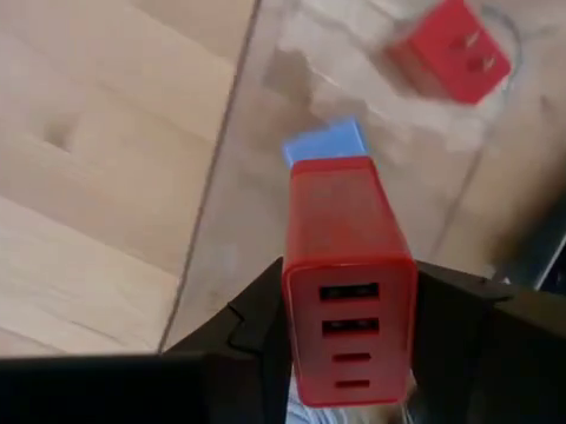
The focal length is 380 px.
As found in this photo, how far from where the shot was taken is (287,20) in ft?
0.719

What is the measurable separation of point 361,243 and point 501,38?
0.212 metres

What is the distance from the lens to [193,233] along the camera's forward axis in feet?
0.858

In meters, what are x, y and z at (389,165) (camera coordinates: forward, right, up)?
(0.246, 0.070, 0.030)

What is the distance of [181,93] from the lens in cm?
23.2

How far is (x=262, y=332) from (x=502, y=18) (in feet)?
0.802

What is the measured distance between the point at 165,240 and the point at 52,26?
0.139 meters

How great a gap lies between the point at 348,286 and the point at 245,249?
0.626ft

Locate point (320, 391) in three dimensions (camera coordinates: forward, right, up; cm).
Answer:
(9.1, 0.9, -4.3)

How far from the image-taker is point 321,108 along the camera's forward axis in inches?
9.23

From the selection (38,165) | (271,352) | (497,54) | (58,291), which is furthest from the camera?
(58,291)

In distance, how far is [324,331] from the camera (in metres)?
0.083

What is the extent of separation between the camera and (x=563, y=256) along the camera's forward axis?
23.4 centimetres

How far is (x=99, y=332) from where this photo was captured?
0.940ft

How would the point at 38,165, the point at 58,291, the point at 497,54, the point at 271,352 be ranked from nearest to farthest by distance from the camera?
the point at 271,352 < the point at 497,54 < the point at 38,165 < the point at 58,291

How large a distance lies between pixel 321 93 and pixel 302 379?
0.181 meters

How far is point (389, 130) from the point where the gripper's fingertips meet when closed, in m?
0.156

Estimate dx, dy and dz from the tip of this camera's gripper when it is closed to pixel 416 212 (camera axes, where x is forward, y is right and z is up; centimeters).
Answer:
(14.9, 7.3, 1.8)

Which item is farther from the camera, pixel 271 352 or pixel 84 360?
pixel 271 352

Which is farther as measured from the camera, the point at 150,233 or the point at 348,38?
the point at 150,233

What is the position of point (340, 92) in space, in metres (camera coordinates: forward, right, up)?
(0.231, 0.035, 0.073)

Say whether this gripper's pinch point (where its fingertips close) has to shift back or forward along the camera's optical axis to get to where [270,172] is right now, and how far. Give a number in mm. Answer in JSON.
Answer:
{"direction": "forward", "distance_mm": 139}

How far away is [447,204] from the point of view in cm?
25.5

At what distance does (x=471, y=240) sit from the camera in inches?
10.38

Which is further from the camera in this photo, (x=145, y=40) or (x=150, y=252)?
(x=150, y=252)

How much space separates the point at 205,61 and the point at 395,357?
0.650 ft

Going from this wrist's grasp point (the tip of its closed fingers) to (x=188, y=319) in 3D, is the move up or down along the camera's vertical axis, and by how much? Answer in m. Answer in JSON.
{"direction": "down", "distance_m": 0.060}
